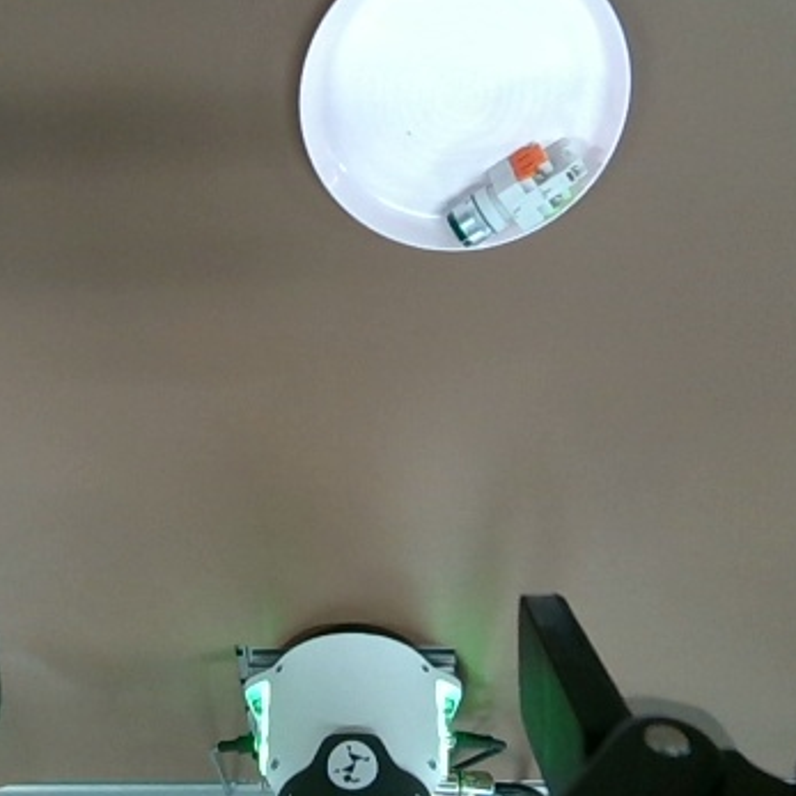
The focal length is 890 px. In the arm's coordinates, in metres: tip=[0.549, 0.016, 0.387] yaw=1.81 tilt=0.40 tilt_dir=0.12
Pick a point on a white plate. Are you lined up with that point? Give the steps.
White plate: at (473, 47)
Spot straight below the gripper: (324, 59)
Error right in the picture ≈ 0.084 m
Error up in the picture ≈ 0.005 m
Picture right, in the arm's axes = (cos(yaw), sin(yaw)) = (cos(1.81), sin(1.81)) = (-0.237, 0.972)
Picture up, in the arm's axes = (-sin(yaw), cos(yaw)) = (-0.972, -0.237)
Move = error right * picture right + error up * picture up = 0.084 * (-0.237, 0.972) + 0.005 * (-0.972, -0.237) = (-0.025, 0.080) m
New position = tip + move = (0.549, 0.016) + (-0.025, 0.080) = (0.524, 0.096) m
Distance to move = sqrt((-0.025)^2 + 0.080^2) = 0.084 m
Lined up (within 0.02 m)? 0.084 >= 0.02, so no
